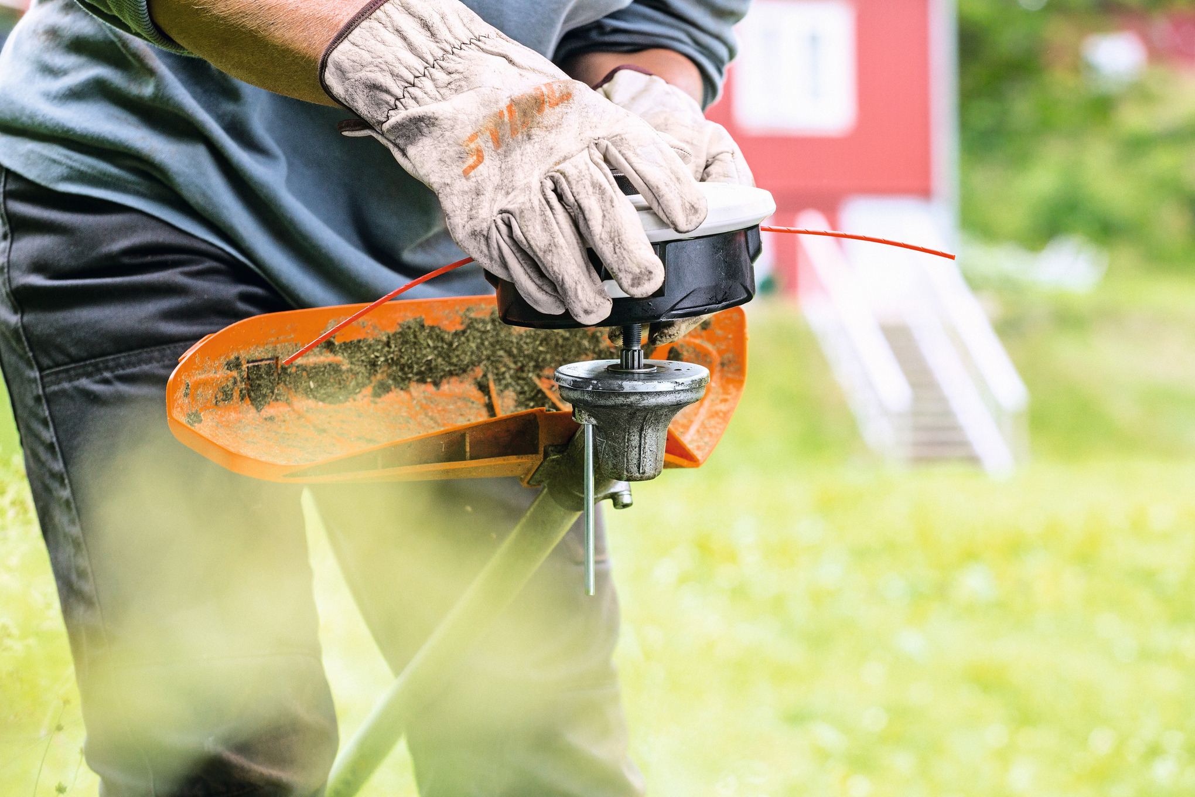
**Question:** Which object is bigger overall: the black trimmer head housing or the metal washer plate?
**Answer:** the black trimmer head housing

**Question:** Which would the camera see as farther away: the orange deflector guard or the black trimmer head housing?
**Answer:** the orange deflector guard

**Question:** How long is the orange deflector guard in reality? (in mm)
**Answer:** ~298 millimetres

